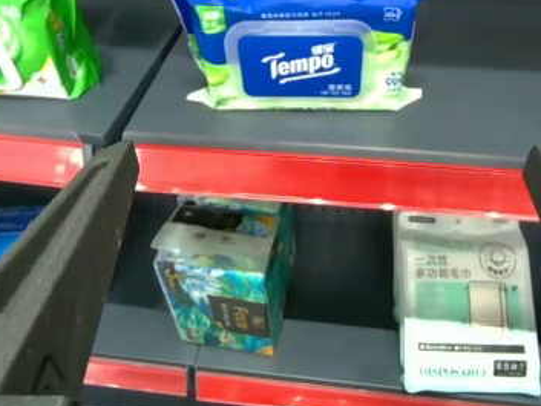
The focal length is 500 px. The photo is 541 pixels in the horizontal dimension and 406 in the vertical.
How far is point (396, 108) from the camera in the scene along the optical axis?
0.42 metres

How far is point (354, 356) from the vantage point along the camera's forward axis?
0.71 m

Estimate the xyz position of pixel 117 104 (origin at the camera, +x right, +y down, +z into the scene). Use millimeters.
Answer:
(-139, -89, 458)

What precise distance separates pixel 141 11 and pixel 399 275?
479 millimetres

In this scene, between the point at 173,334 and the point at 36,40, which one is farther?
the point at 173,334

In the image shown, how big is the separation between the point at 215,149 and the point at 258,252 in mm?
215

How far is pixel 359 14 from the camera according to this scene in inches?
14.37

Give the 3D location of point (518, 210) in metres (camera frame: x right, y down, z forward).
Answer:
(0.191, 0.006, 0.377)

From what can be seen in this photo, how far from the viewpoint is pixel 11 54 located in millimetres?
431

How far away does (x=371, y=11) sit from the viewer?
1.190 feet

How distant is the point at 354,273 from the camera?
2.667 ft

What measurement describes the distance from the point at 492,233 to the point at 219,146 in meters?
0.47

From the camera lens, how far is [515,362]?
0.64 meters

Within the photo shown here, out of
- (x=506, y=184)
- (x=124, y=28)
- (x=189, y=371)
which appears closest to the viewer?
(x=506, y=184)

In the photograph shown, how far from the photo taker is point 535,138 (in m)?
0.39

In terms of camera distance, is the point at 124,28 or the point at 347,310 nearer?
the point at 124,28

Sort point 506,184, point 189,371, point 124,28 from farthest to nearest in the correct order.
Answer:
1. point 189,371
2. point 124,28
3. point 506,184

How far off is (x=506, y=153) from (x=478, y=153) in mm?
21

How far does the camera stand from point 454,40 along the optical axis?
514 mm

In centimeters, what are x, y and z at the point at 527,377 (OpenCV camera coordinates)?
(33.2, 22.6, 63.9)

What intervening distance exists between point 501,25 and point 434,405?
479 millimetres

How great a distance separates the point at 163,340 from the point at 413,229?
40.4 centimetres

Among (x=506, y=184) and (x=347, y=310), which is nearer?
(x=506, y=184)
